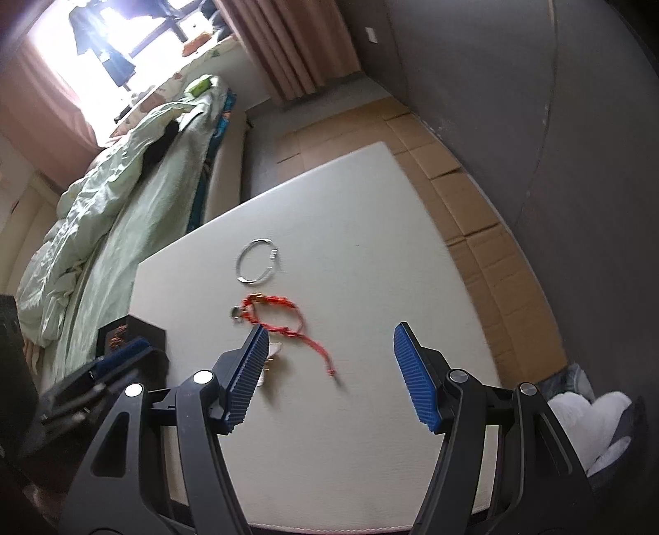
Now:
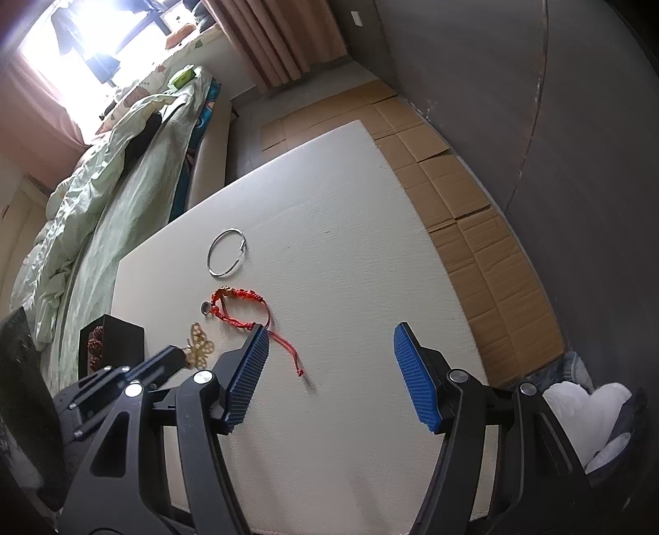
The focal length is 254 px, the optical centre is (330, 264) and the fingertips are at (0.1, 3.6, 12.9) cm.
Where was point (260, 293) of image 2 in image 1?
[292, 299]
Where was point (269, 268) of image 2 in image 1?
[301, 277]
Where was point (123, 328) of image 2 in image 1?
[145, 329]
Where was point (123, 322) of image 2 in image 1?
[146, 323]
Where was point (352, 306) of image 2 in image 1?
[380, 312]
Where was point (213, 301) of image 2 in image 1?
[243, 307]
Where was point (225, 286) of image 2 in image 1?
[256, 293]
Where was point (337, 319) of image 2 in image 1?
[366, 324]
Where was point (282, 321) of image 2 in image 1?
[314, 325]
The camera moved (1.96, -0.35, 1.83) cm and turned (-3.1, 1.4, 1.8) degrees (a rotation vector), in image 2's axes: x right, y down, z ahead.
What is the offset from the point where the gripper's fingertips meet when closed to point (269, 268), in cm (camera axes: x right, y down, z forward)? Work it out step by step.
In image 1: (301, 277)
Lens distortion: small
Corrected for the turn = (301, 277) rotated by (3.1, -1.4, -1.8) degrees = (295, 264)
Parallax in x = 295 - 269 = 26 px
Pixels from centre = 295 - 330 = -35 px
Depth = (focal length * move right - pixels from centre * move ahead) / parallax = (254 * 1.96 - (-35) * 1.83) / 26 = (497.84 - (-64.05)) / 26 = 561.89 / 26 = 21.6 cm
Right of the camera = (x - centre x) * depth / focal length = (269 - 330) * 21.6 / 254 = -5.2 cm
Down from the camera = (y - centre y) * depth / focal length = (268 - 264) * 21.6 / 254 = 0.3 cm
From the fingertips = (right, down, depth) - fingertips = (-5.2, 0.3, 21.6) - (0.1, 3.6, 12.9) = (-5.3, -3.3, 8.7) cm
Between the fingers? no
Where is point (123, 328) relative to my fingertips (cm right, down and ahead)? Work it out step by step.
In image 1: (145, 329)
Lens distortion: too large to triangulate
Depth ~ 21.2 cm
Right of the camera ~ -23.8 cm
Down from the camera ~ 7.4 cm
From the fingertips = (right, down, depth) - fingertips = (-23.8, 7.4, 21.2) - (0.1, 3.6, 12.9) = (-23.9, 3.8, 8.3) cm
Between the fingers? no
